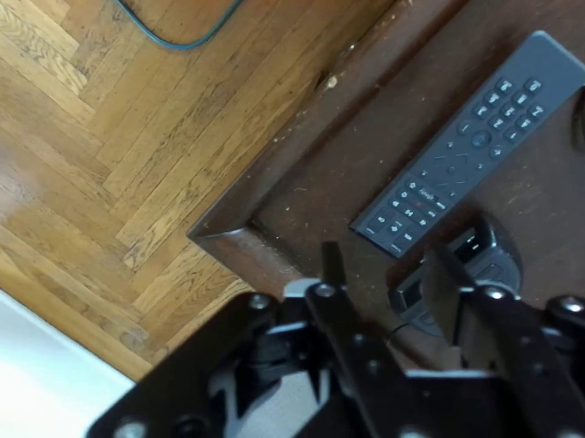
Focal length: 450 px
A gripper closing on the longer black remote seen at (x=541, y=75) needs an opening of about 45 millimetres.
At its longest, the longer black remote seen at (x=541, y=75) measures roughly 171 millimetres.
